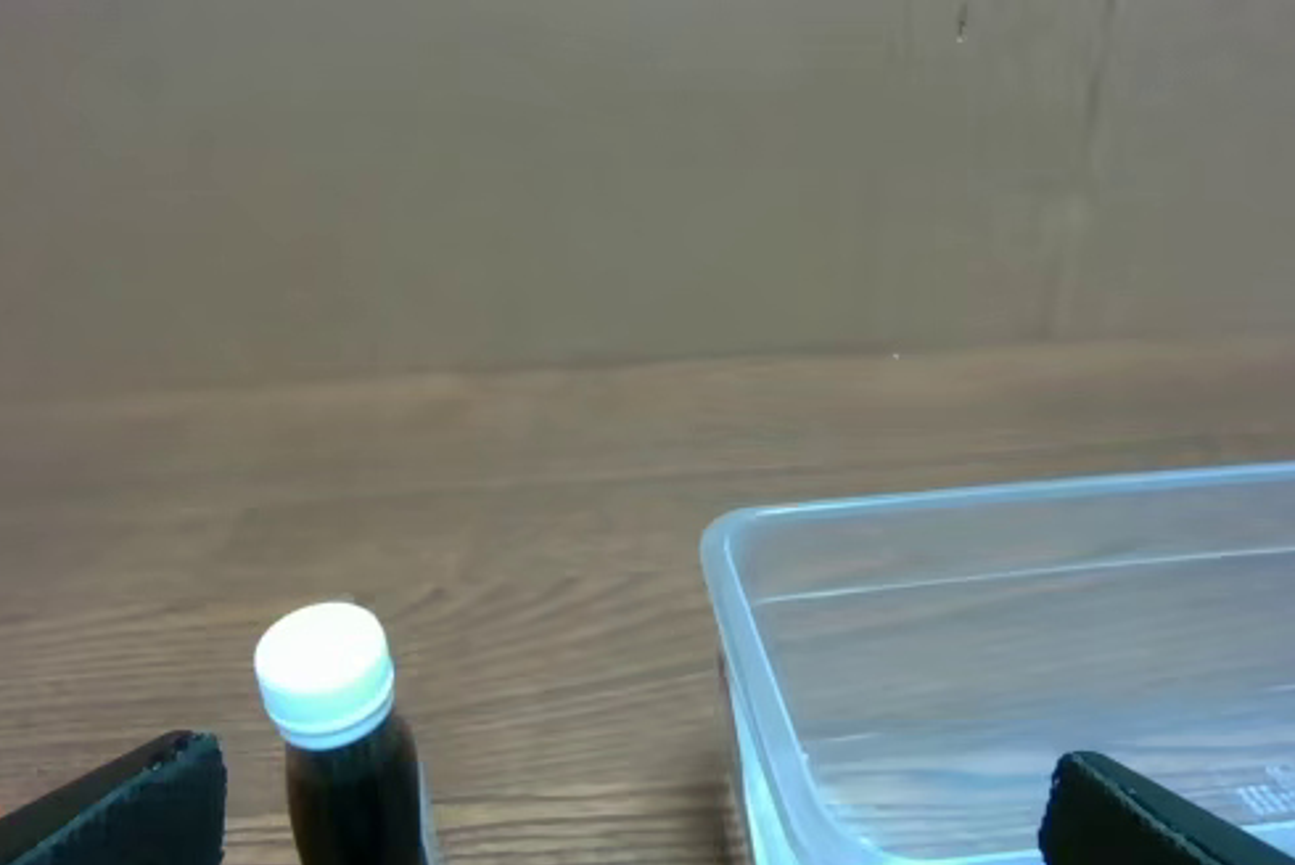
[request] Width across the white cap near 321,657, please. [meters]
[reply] 0.028 m
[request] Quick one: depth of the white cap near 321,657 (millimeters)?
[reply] 200 mm
